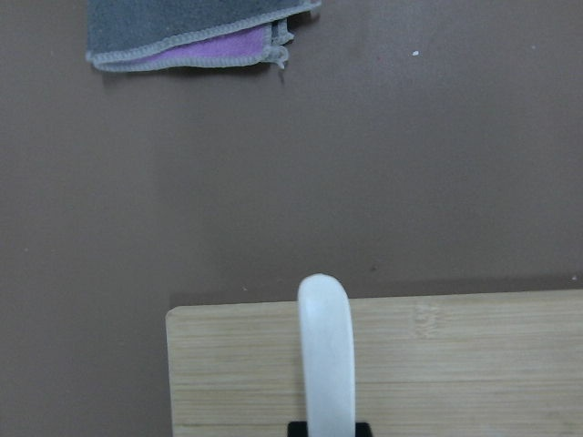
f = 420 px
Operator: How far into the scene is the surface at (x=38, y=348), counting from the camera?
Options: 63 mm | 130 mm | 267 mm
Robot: 267 mm
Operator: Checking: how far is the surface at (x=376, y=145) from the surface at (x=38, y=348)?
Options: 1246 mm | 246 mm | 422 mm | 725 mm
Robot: 246 mm
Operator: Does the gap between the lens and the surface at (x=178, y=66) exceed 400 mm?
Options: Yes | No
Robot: No
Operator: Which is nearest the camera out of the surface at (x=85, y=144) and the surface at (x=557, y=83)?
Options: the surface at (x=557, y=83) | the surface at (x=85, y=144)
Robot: the surface at (x=557, y=83)
